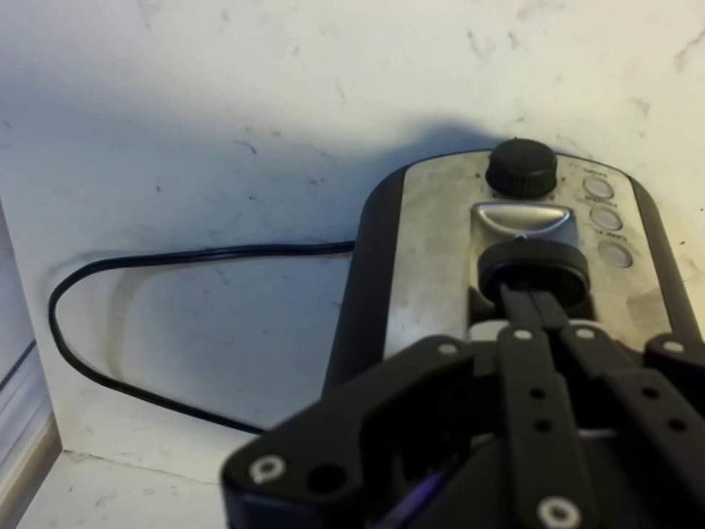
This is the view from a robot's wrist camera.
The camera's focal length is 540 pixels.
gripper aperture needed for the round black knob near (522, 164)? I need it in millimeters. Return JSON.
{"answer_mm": 27}
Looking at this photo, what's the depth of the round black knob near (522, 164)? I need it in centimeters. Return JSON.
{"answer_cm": 21}
